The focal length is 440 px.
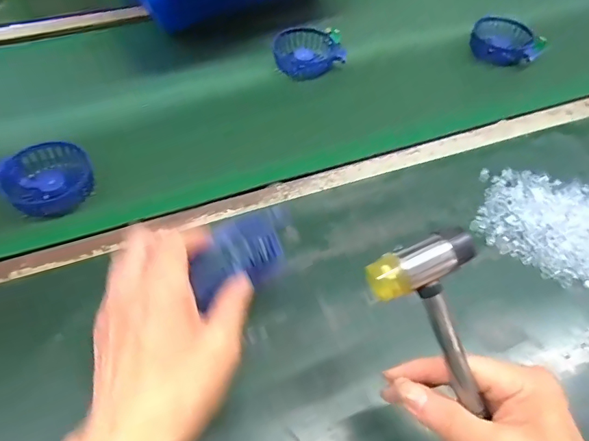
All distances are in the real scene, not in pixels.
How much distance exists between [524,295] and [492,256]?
0.156 ft

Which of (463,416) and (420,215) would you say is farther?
(420,215)

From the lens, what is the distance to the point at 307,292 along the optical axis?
0.411 metres

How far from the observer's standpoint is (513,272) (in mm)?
435

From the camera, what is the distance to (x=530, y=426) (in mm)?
232

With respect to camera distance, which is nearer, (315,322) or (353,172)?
(315,322)

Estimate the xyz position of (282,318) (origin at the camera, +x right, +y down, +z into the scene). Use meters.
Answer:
(-0.011, 0.088, 0.396)

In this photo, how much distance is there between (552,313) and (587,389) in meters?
0.070

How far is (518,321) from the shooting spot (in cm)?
40.5

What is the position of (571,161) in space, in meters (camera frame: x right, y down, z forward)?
(0.329, -0.070, 0.519)

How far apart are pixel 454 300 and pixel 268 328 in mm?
173

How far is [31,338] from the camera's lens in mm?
379

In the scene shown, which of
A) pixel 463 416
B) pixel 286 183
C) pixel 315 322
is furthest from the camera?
pixel 286 183

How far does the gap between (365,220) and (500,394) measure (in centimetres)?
24.3

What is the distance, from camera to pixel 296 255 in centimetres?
43.5

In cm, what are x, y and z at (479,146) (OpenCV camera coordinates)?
(22.2, -8.9, 52.6)

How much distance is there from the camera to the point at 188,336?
0.234 metres

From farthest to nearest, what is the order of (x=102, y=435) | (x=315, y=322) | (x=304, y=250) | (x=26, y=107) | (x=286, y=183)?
(x=26, y=107) > (x=286, y=183) > (x=304, y=250) > (x=315, y=322) > (x=102, y=435)

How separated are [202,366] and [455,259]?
14.7cm

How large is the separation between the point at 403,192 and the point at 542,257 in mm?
153

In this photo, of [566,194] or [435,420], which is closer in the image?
[435,420]

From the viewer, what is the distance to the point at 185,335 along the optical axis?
233mm

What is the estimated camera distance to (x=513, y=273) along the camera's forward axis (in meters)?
0.434
